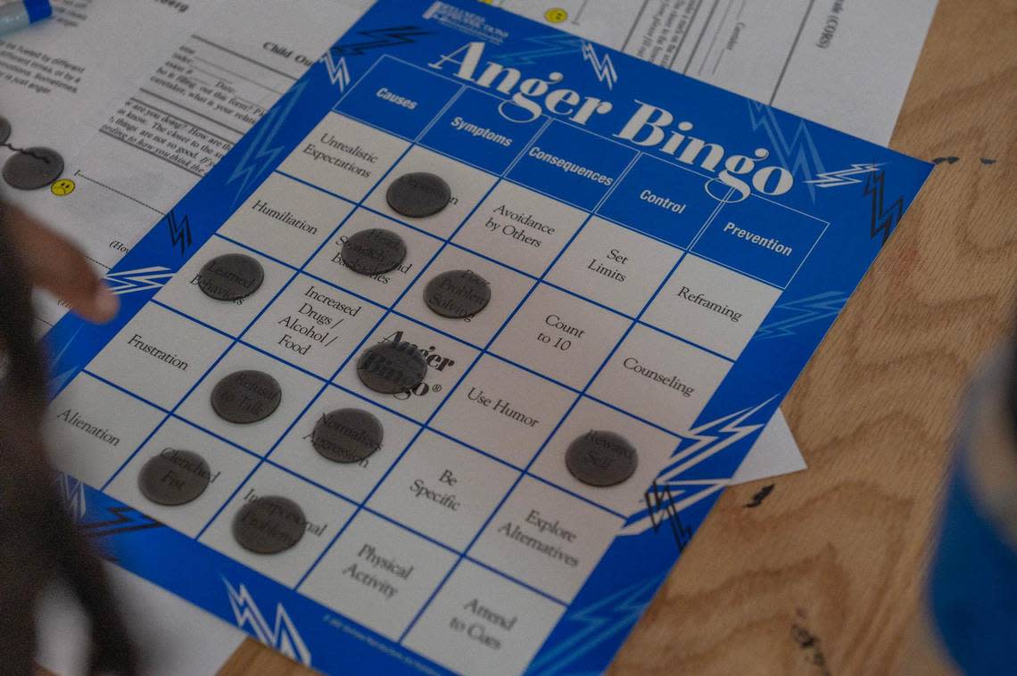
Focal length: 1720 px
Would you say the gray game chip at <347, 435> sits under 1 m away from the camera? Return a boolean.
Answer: True
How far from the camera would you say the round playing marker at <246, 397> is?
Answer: 0.591 m
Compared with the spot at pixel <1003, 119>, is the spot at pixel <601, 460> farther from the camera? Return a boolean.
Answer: False
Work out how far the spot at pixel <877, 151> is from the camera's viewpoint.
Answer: 0.670 m
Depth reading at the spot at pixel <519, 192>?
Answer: 0.654 m
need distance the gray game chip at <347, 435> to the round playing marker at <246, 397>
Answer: 0.039 m
